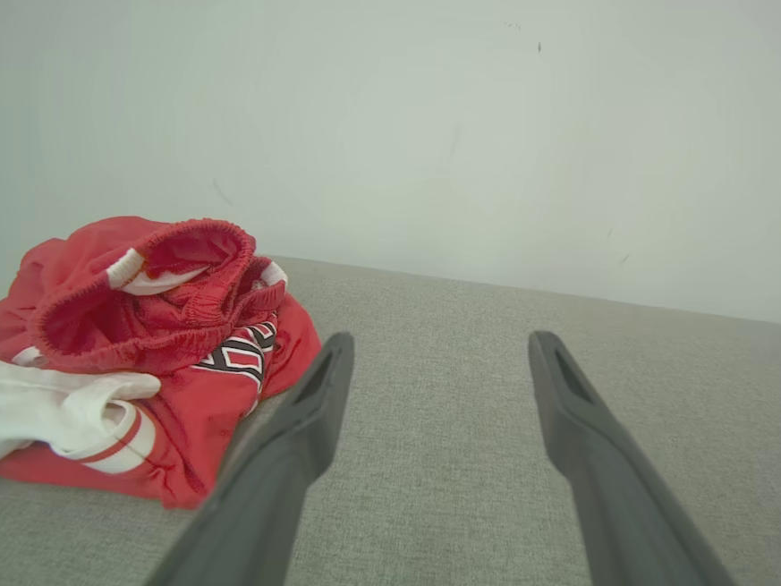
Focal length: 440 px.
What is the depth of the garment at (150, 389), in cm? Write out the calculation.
Actual size ≈ 14.2 cm
Edges: (146, 496), (157, 222)
Size in the image = √((157 - 146)² + (496 - 222)²) = 274 px
Depth = focal length · actual size / size in the image = 440 · 14.2 / 274 = 22.8 cm
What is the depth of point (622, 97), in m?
0.55
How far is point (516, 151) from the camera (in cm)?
58.4
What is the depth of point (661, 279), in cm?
66.2
